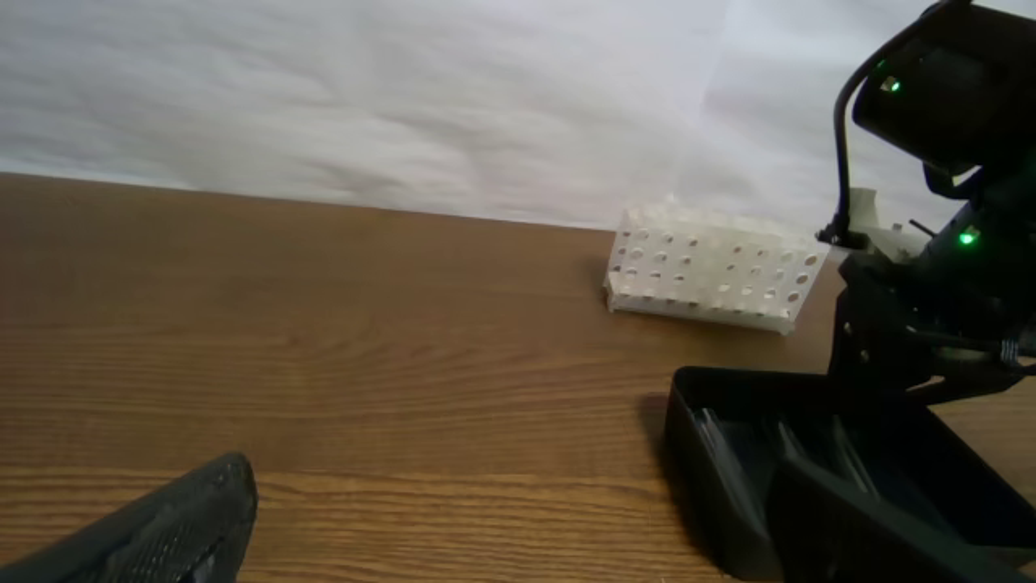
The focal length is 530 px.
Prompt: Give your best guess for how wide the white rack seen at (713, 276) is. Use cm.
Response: It measures about 10.0 centimeters.

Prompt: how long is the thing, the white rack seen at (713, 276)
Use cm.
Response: Around 19.3 centimeters, longest side.

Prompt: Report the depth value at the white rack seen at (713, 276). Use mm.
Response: The white rack seen at (713, 276) sits about 486 millimeters away.

